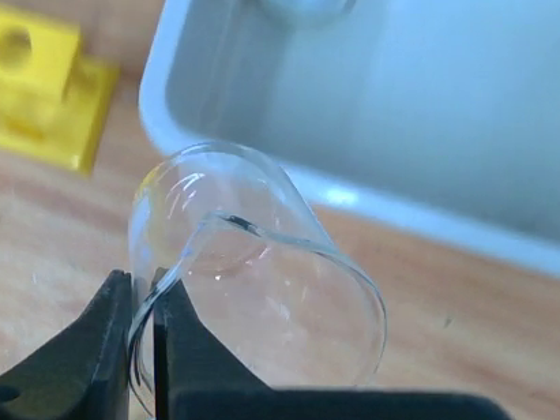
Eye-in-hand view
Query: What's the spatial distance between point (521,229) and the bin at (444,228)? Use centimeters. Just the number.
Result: 17.4
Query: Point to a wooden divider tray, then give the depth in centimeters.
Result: can't see any wooden divider tray
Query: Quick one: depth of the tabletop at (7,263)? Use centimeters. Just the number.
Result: 38.7
